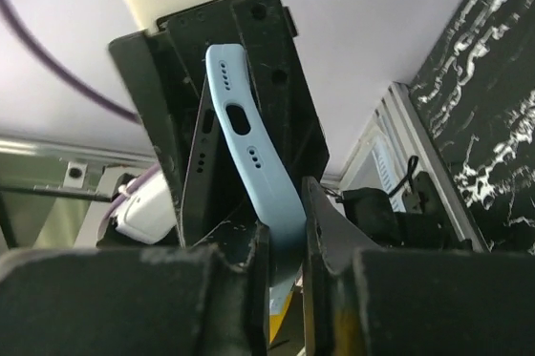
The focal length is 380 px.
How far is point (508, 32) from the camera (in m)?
0.458
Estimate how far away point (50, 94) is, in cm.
68.8
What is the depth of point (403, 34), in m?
0.645
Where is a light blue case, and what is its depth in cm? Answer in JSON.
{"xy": [265, 177], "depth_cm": 9.9}
